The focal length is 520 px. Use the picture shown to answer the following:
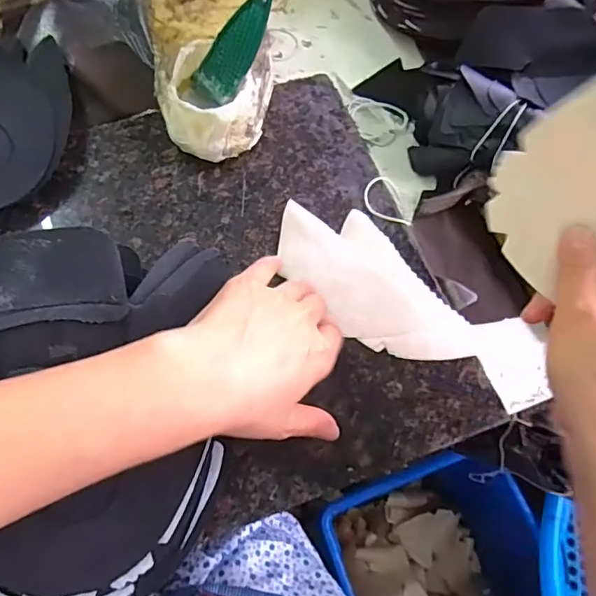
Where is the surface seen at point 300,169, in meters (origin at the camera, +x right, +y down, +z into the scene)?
(0.001, -0.115, 0.464)

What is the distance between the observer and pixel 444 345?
0.41 m

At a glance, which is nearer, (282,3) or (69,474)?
(69,474)

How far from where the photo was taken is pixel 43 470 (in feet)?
0.68

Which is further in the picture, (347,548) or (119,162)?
(347,548)

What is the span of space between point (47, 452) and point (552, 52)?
512 millimetres

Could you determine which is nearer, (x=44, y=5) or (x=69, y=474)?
(x=69, y=474)

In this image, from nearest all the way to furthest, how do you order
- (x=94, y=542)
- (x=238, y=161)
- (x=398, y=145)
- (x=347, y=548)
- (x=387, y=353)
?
1. (x=94, y=542)
2. (x=387, y=353)
3. (x=238, y=161)
4. (x=398, y=145)
5. (x=347, y=548)

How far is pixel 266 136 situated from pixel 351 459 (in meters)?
0.29

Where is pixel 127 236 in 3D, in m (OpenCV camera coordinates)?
(-0.141, -0.051, 0.420)

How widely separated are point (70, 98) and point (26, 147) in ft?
0.19

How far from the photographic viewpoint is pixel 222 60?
418mm

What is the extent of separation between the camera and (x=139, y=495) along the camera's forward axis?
0.928 feet

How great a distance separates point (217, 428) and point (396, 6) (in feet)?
1.58

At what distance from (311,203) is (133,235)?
0.15m

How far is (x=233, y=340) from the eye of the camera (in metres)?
0.26

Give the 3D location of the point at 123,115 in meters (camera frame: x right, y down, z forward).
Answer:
(-0.164, -0.171, 0.473)

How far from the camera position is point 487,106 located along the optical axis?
0.46 m

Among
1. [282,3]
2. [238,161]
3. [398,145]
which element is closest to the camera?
[238,161]

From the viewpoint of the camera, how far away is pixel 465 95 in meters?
0.46

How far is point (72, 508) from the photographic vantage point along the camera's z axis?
27.8 cm

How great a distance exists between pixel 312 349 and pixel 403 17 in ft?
1.36

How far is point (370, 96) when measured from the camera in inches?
21.10
